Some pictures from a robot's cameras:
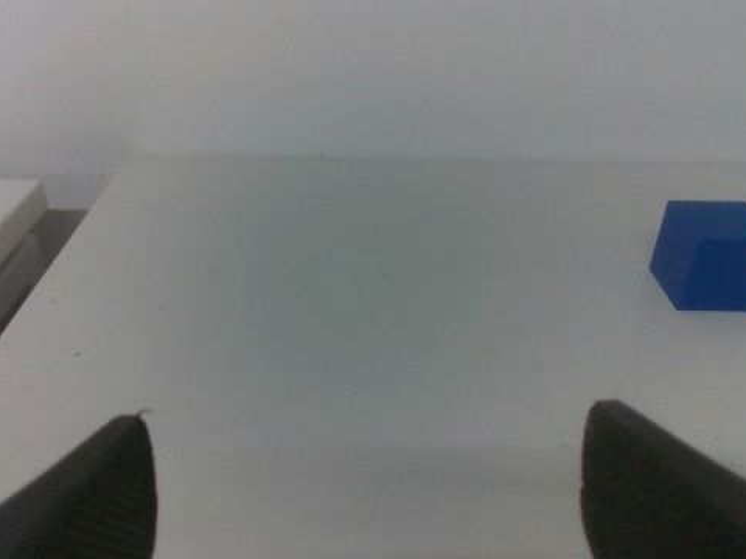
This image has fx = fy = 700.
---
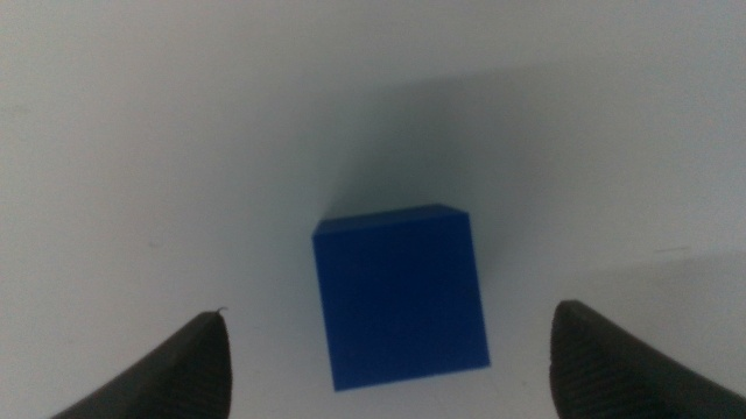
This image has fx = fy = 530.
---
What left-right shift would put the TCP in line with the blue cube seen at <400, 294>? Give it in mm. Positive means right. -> +4
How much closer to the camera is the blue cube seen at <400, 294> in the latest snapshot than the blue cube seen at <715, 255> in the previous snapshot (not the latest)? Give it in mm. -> 249
